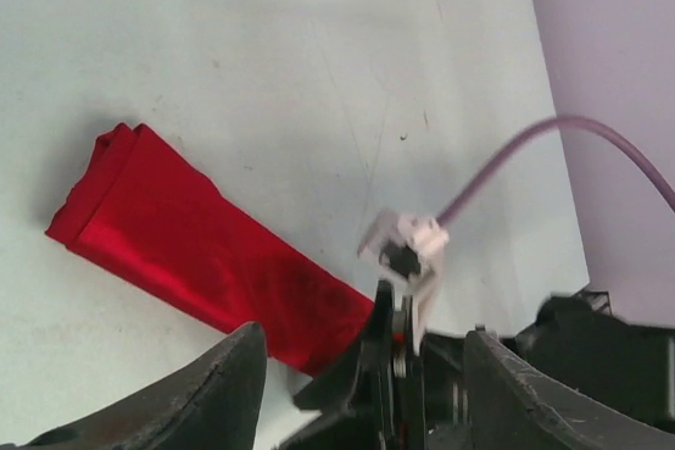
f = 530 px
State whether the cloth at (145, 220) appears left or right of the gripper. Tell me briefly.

Left for the cloth.

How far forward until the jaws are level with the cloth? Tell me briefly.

I'd say 142mm.

